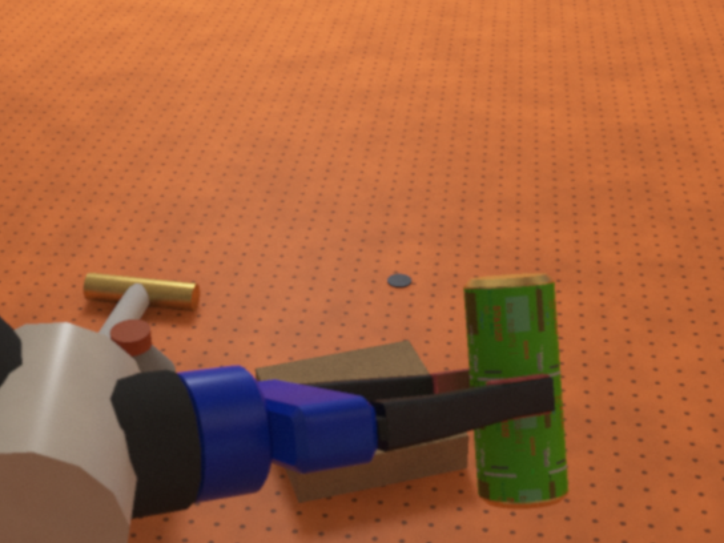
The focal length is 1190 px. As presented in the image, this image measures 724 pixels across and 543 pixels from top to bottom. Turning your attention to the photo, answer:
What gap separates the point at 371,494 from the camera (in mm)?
913

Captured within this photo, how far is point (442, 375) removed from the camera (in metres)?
0.72

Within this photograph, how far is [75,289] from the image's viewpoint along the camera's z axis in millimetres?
1169

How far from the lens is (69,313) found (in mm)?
1132

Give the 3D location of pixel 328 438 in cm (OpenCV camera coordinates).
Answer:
(-1.7, 8.2, 58.8)

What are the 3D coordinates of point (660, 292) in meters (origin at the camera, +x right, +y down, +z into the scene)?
(0.282, 0.020, 1.158)

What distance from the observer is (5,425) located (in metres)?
0.53

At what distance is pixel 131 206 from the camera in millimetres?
1317

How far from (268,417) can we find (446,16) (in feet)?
4.31

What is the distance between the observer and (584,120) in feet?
4.91

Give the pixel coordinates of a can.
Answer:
(514, 350)

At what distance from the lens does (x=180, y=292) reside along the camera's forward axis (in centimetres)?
112.0
